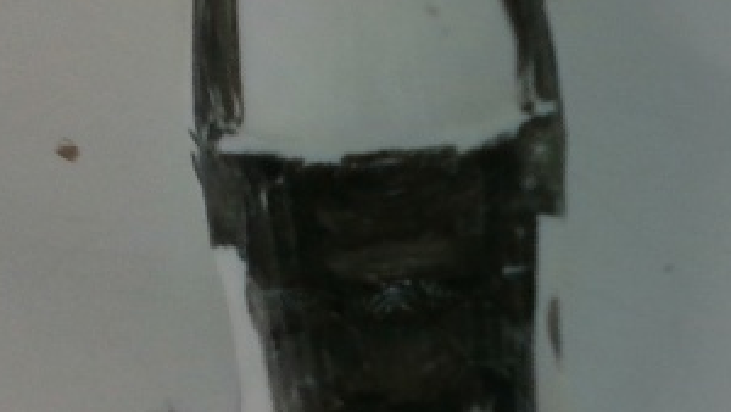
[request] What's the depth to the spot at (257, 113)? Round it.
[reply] 0.14 metres
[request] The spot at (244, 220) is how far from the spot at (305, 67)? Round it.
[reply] 0.02 metres
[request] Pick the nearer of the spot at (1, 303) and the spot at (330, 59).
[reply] the spot at (330, 59)
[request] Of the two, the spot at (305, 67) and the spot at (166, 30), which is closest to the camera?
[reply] the spot at (305, 67)
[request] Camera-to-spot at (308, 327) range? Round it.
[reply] 0.14 metres
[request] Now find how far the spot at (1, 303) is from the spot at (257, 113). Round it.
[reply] 0.08 metres
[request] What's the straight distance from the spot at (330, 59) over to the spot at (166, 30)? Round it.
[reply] 0.05 metres
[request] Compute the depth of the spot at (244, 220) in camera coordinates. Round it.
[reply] 0.14 metres
